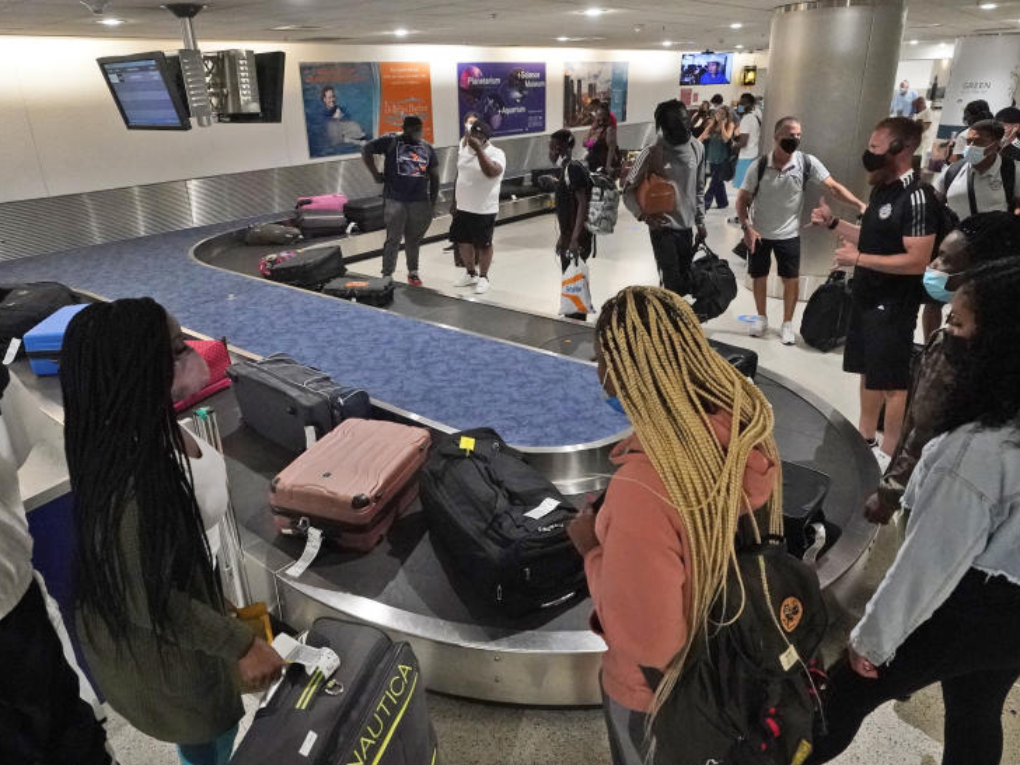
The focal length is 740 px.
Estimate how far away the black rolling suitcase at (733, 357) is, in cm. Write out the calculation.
Edge pixels: (710, 340), (756, 378)
Actual size ≈ 36.5 cm
Apparent size = √((756 − 710)² + (378 − 340)²) = 60 px
Depth = focal length × actual size / apparent size = 740 × 36.5 / 60 = 450.2 cm
